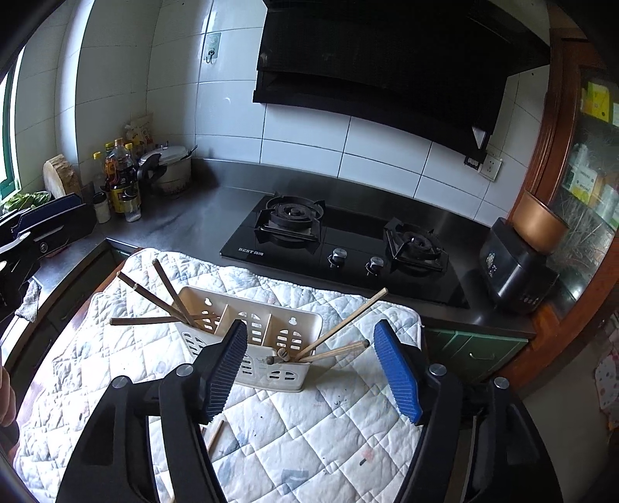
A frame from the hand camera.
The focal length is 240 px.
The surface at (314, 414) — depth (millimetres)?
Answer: 320
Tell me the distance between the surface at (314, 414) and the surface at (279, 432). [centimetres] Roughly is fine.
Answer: 6
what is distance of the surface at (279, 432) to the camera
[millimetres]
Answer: 290
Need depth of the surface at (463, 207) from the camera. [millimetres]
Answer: 874
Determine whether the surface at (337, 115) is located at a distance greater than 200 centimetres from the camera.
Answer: no
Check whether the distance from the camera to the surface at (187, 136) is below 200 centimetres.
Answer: yes
